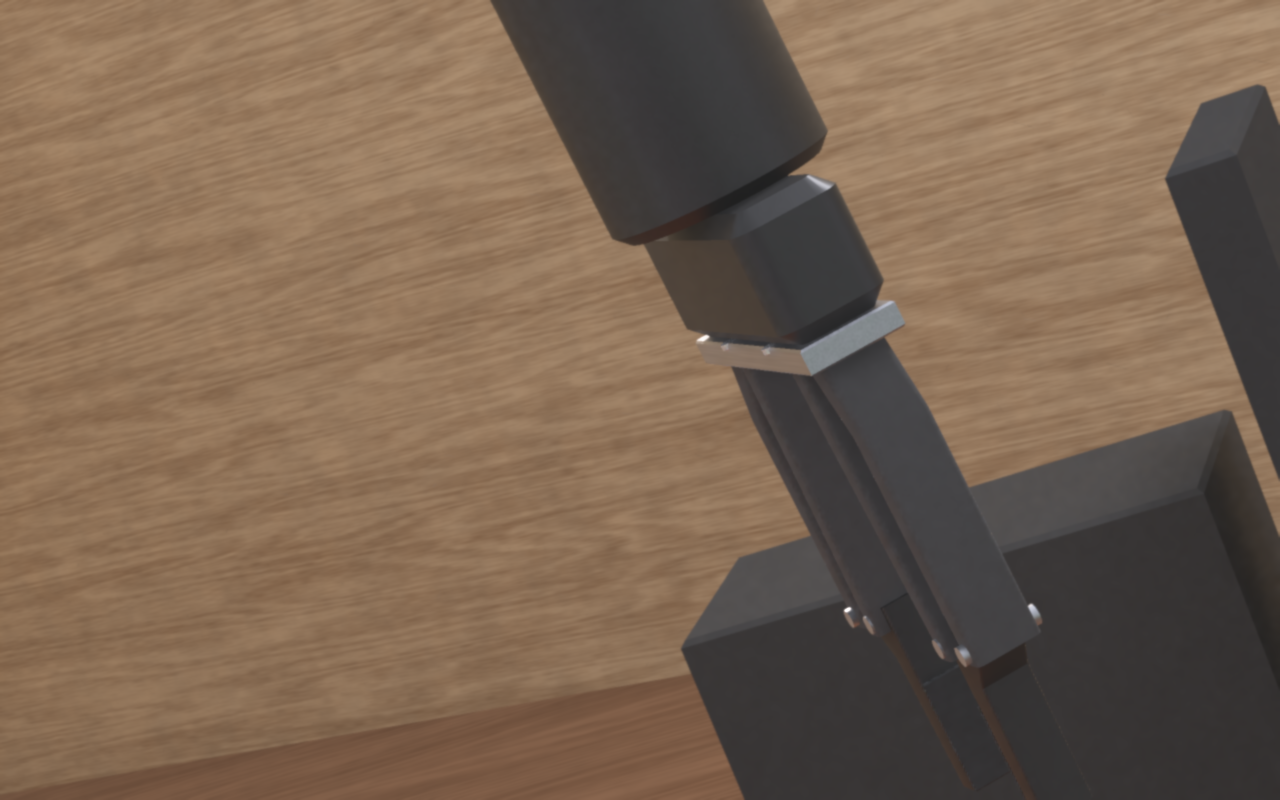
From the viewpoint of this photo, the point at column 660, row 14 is 0.75 meters away.
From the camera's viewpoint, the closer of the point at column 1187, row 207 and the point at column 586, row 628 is the point at column 1187, row 207.
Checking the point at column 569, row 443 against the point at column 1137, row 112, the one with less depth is the point at column 1137, row 112.
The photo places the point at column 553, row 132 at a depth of 3.62 meters.
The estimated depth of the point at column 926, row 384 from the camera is 3.51 meters.
